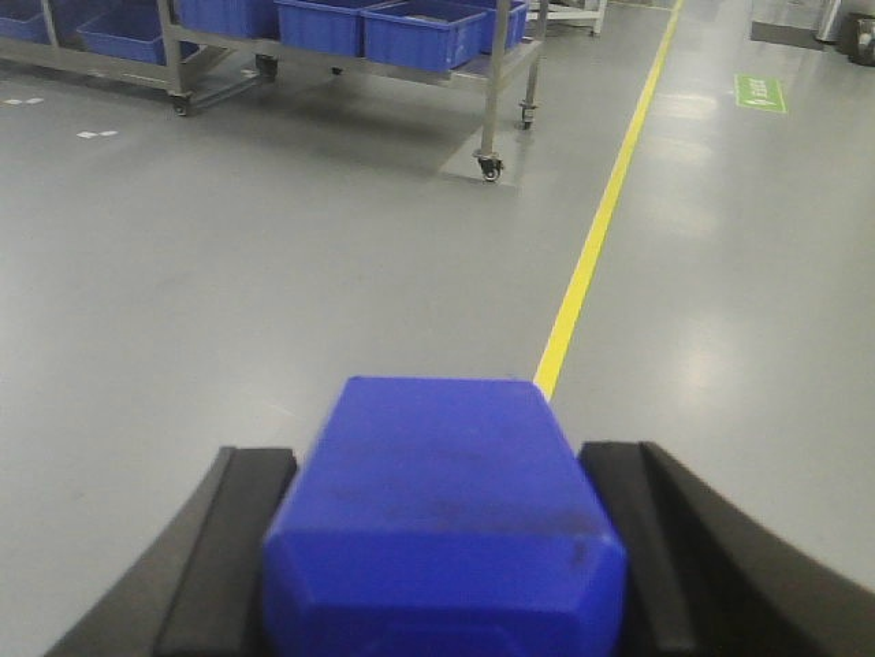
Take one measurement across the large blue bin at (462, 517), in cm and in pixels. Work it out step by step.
Actual span ~ 4.2 cm
Edges: (275, 517), (606, 517)
Apparent span = 606 - 275 = 331 px
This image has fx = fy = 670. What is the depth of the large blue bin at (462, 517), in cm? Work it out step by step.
Depth = focal length * actual span / apparent span = 670 * 4.2 / 331 = 8.5 cm
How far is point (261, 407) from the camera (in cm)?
157.6
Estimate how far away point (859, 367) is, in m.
1.81
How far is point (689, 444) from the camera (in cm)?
153.1
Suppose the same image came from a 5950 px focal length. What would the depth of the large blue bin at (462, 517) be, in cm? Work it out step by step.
Depth = focal length * actual span / apparent span = 5950 * 4.2 / 331 = 75.5 cm
